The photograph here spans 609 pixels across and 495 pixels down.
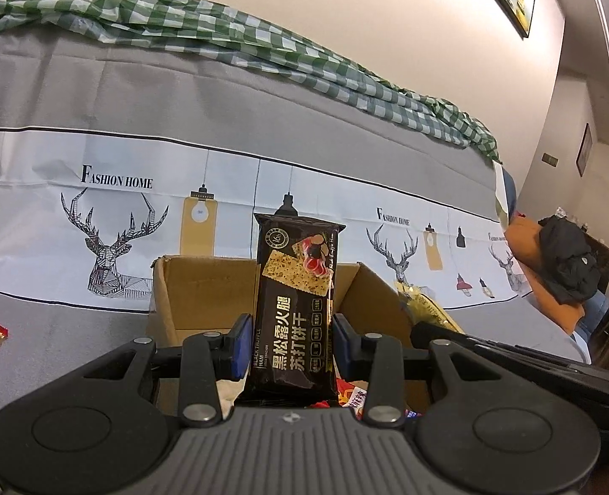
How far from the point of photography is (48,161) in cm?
36.6

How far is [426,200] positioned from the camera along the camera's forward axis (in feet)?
2.76

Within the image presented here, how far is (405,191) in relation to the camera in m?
0.79

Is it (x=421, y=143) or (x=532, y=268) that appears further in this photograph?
(x=532, y=268)

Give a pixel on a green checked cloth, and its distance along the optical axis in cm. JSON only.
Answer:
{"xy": [218, 23], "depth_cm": 46.0}

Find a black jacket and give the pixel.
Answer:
(569, 259)

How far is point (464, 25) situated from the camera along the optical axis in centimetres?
89.0

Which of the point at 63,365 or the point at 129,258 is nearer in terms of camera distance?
the point at 63,365

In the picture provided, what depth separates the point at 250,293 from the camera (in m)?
0.37

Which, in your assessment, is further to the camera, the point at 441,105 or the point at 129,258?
the point at 441,105

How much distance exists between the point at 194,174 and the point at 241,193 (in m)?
0.09

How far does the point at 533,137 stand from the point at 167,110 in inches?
82.70

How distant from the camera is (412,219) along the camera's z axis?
799 millimetres

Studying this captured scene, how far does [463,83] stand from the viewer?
1005 mm

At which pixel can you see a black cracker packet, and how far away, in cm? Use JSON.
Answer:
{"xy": [296, 302], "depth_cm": 15.3}

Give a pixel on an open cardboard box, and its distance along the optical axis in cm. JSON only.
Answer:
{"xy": [201, 293], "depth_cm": 33.5}

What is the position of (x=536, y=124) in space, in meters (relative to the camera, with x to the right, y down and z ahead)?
(1.519, -0.794, 1.506)

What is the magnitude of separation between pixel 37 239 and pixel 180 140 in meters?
0.30

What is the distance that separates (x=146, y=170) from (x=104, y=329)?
0.27 meters

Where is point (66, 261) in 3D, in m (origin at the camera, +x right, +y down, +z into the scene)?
(-0.370, 0.022, 0.387)

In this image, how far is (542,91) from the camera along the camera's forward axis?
140.3cm
